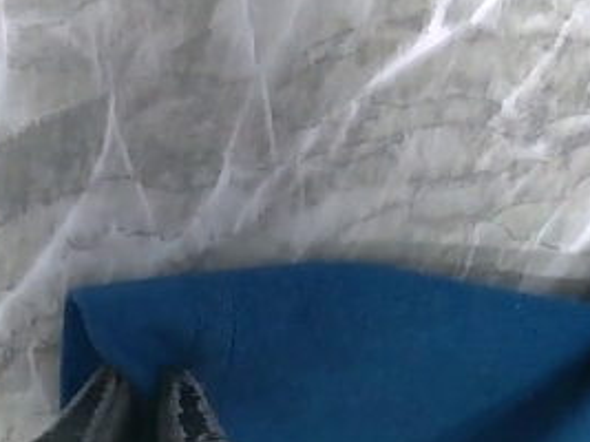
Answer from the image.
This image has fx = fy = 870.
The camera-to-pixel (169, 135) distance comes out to 13.6 centimeters.
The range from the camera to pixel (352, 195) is 15.1 centimeters.
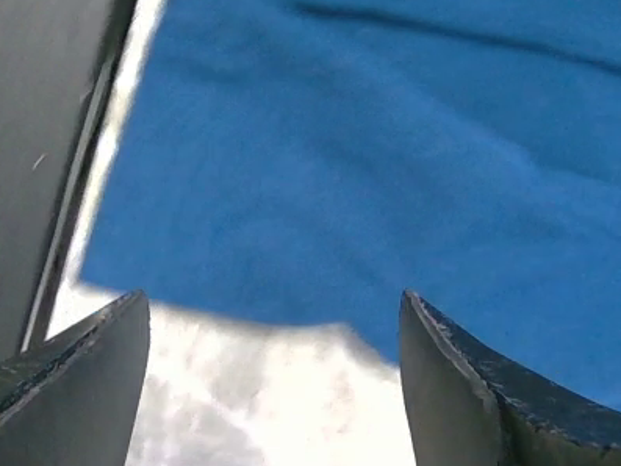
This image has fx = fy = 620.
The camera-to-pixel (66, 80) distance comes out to 19.2 centimeters.
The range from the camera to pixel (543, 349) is 23.3 centimeters.
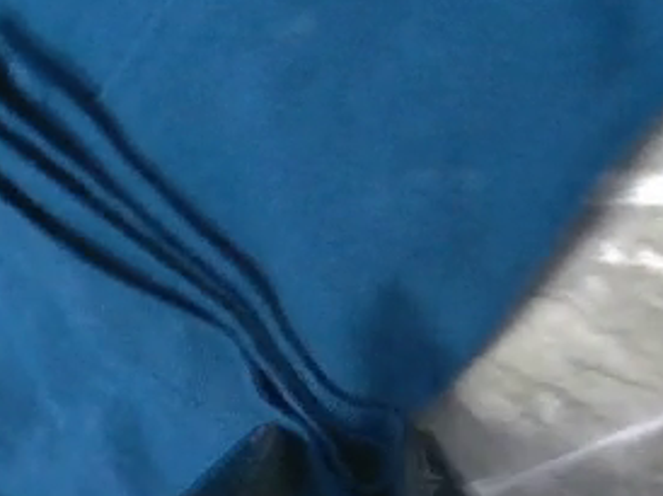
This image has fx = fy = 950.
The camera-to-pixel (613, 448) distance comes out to 13.0 centimeters.
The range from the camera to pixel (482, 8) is 10.9 centimeters.
